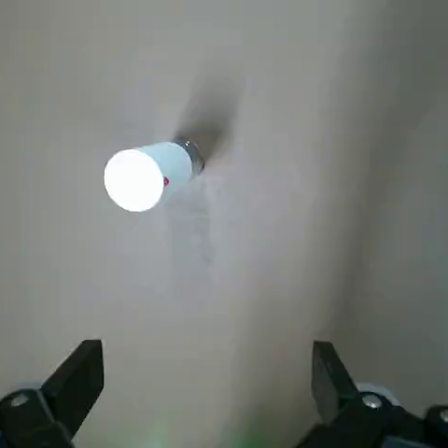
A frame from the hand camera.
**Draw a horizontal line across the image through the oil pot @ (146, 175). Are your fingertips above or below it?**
below

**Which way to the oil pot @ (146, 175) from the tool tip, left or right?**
left

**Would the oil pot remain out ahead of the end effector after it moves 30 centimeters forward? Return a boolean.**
false

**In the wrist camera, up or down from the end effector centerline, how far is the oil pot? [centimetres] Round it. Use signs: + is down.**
-8

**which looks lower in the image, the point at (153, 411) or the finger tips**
the point at (153, 411)

